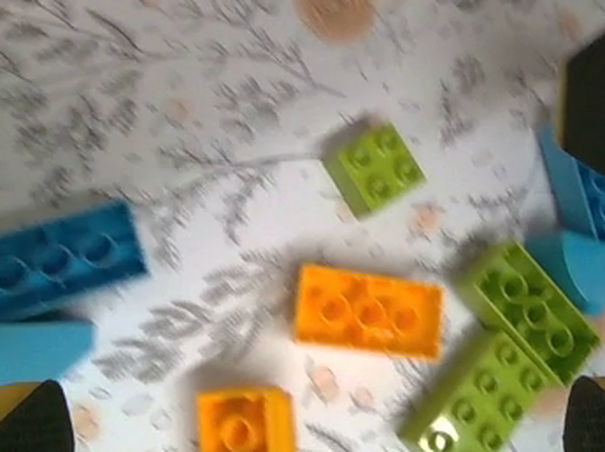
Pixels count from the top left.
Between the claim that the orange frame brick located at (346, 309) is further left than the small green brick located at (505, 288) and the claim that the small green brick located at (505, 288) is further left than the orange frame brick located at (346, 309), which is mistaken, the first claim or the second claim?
the second claim
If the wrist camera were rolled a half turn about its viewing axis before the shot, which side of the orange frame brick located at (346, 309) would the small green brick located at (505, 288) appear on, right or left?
left
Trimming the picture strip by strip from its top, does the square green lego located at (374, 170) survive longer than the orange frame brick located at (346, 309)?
no
